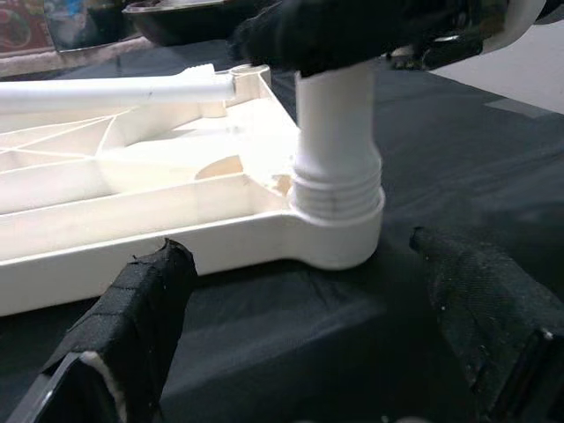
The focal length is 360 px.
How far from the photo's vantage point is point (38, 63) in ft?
2.526

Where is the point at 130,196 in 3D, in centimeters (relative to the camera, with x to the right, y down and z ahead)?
(-7.7, -0.8, 18.1)

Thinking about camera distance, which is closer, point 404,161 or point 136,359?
point 136,359

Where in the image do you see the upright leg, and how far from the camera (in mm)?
(339, 132), 157 mm

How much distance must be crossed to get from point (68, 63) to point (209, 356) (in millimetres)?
825

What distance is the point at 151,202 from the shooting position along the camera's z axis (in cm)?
18.0

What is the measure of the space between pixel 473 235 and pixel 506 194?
0.064 m

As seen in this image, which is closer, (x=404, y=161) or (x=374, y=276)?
(x=374, y=276)

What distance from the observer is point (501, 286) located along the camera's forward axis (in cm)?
6.9

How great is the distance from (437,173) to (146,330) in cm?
26.4

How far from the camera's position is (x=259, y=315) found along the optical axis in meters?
0.175

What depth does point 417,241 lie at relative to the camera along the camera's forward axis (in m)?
0.106

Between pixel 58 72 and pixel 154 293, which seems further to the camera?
pixel 58 72

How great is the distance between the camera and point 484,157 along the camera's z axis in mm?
302

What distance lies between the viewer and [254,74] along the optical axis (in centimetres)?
37.8

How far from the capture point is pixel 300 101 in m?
0.159

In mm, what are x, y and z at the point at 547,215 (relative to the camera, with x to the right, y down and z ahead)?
(169, 2, 228)

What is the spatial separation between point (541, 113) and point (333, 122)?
36.0 centimetres
